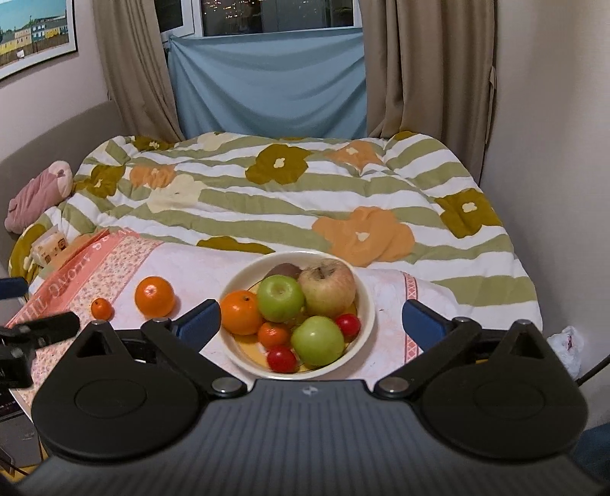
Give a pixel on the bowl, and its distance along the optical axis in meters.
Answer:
(364, 301), 0.349 meters

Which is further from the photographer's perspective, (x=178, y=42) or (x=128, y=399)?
(x=178, y=42)

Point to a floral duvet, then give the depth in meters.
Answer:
[305, 198], 0.906 meters

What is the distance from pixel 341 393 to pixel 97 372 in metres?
0.059

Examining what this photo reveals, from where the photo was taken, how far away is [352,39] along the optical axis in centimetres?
118.5

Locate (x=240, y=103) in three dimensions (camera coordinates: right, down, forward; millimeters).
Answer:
(-396, -769, 1491)

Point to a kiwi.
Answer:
(283, 270)

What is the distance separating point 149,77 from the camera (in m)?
1.260

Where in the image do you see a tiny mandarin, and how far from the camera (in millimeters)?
(102, 308), 348 millimeters

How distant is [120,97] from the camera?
1.346 metres

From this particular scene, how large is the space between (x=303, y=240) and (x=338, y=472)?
0.729 m

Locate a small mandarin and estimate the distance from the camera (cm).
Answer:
[273,333], 31.1 cm

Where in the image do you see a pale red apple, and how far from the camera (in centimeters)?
(328, 287), 32.2 centimeters

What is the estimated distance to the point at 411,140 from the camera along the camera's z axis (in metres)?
1.089

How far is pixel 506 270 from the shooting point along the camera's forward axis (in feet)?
1.855

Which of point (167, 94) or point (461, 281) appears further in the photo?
point (167, 94)

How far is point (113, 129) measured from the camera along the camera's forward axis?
4.446ft

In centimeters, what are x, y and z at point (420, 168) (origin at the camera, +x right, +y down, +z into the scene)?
(42.8, -25.8, 101.5)

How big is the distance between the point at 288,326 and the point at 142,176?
109.5 cm

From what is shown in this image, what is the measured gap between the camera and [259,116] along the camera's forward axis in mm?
1528

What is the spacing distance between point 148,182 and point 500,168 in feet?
5.144

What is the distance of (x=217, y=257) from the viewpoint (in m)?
0.470

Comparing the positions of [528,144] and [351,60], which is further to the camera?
[351,60]
